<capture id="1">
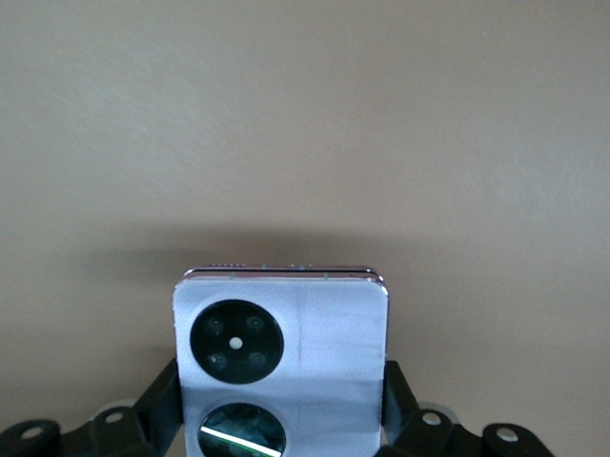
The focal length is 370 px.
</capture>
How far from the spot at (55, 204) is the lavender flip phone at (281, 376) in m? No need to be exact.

0.14 m.

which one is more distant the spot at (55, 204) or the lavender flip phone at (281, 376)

The spot at (55, 204).

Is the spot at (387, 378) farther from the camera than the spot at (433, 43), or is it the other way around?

The spot at (433, 43).

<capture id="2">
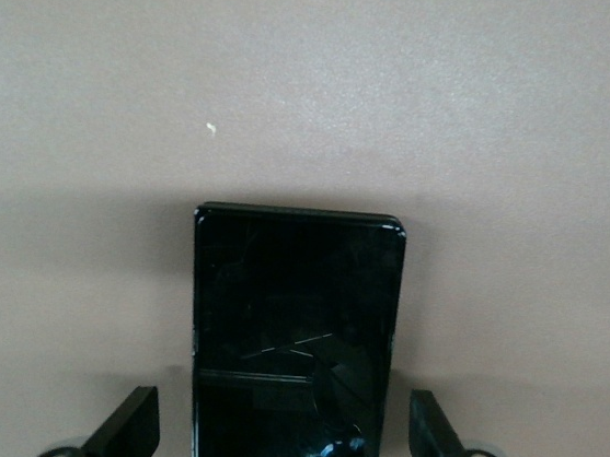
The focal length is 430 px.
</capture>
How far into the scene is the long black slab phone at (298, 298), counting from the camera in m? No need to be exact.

0.14 m.

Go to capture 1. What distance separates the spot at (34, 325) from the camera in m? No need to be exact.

0.18 m.

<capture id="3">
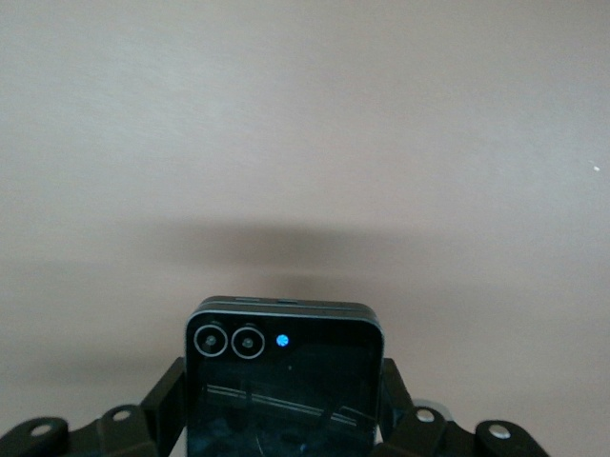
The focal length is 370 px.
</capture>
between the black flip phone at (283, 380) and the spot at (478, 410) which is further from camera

The spot at (478, 410).

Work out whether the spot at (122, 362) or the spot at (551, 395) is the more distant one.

The spot at (551, 395).

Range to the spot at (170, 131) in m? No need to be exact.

0.25 m.

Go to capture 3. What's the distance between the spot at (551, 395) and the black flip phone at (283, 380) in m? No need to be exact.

0.34 m.

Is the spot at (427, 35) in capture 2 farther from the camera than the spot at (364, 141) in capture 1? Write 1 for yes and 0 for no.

0

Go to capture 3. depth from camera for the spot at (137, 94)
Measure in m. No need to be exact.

0.24 m.

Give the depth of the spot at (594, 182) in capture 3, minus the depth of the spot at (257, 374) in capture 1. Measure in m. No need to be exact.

0.18 m.

